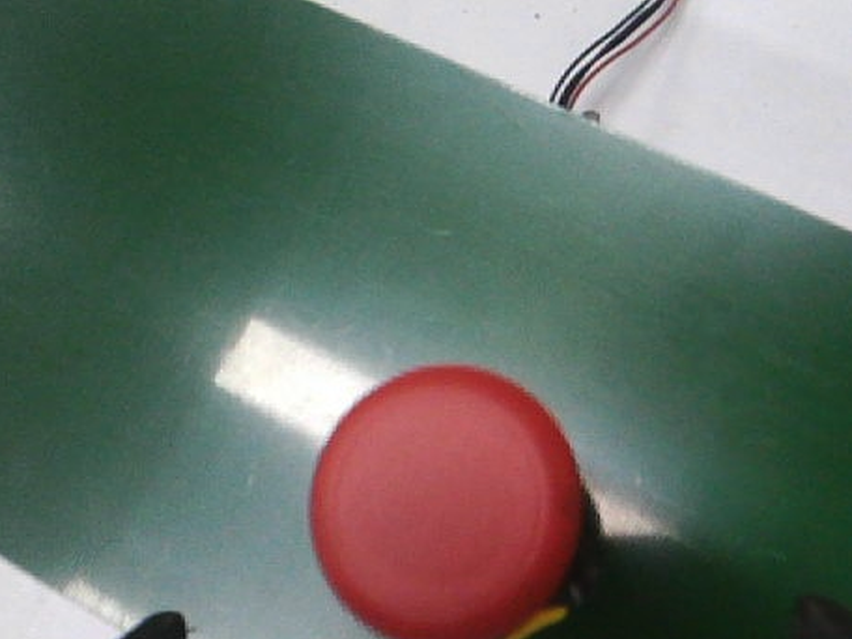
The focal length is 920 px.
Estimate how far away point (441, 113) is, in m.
0.21
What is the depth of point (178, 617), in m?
0.11
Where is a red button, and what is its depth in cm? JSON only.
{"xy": [449, 505], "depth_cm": 12.1}
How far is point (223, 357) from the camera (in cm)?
21.0
